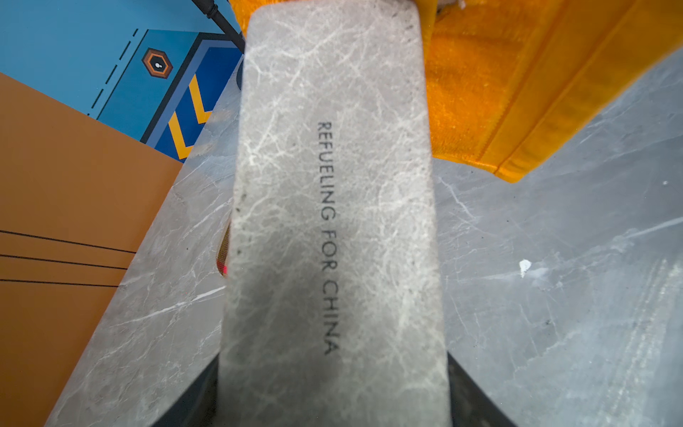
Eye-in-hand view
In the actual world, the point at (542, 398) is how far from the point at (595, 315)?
roughly 67 millimetres
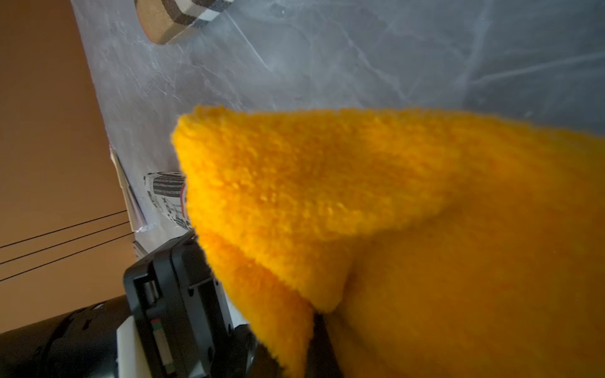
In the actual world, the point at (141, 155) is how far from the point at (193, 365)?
roughly 375 millimetres
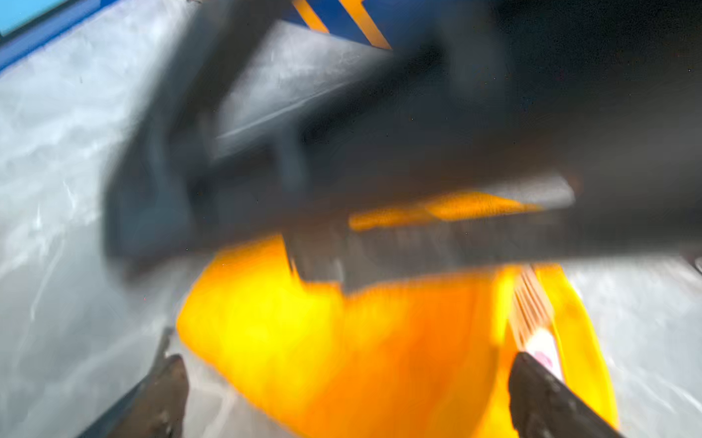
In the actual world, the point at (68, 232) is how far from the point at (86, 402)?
roughly 99 millimetres
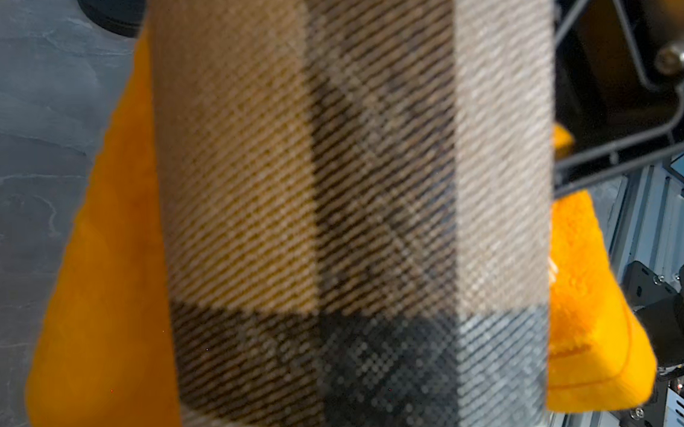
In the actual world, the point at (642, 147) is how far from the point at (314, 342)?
roughly 106 millimetres
